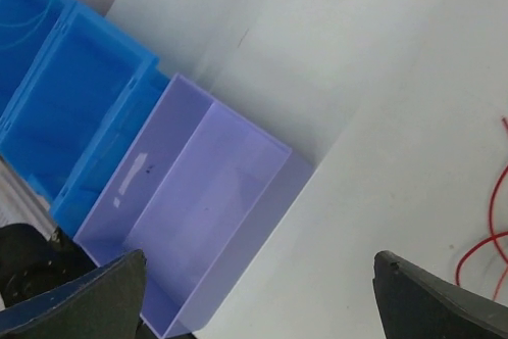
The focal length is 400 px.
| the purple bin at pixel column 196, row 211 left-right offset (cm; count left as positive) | 7.6 |
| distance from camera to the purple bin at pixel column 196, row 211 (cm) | 47.6 |
